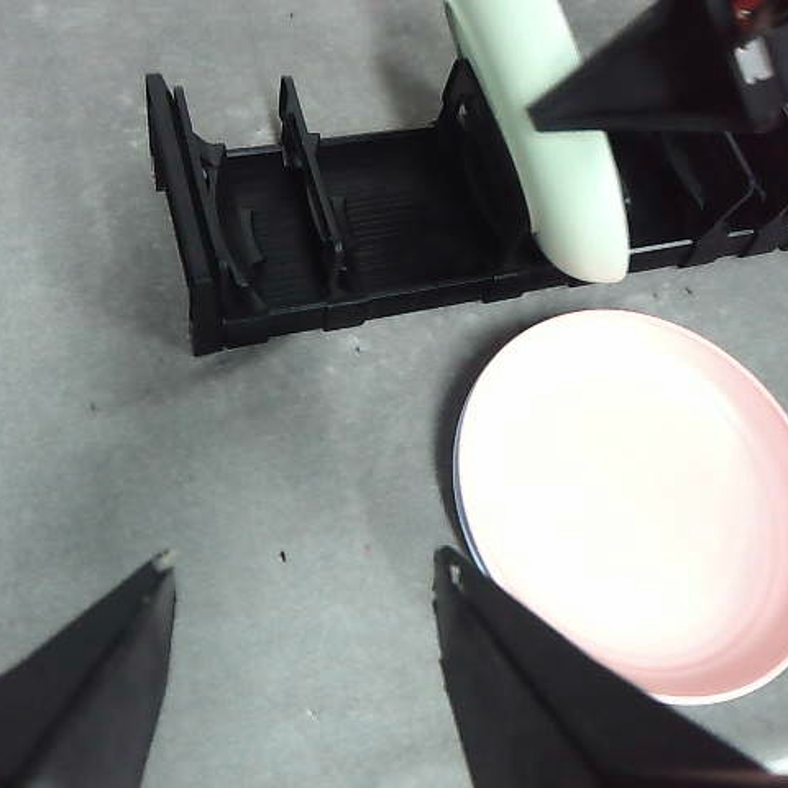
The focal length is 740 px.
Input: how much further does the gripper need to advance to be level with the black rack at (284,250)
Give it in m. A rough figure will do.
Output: 0.33m
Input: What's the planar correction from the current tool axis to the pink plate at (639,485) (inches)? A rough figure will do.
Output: right: 7in and down: 5in
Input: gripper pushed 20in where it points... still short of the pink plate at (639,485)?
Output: no
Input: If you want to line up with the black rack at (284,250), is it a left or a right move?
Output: left
